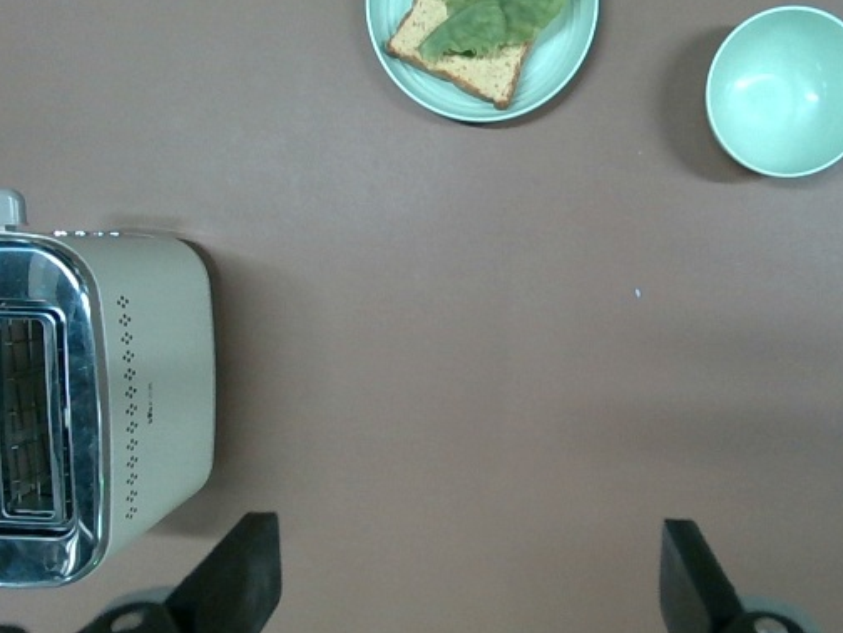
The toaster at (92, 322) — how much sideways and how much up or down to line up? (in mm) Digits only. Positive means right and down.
-276, -29
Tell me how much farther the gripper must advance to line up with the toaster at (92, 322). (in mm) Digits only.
276
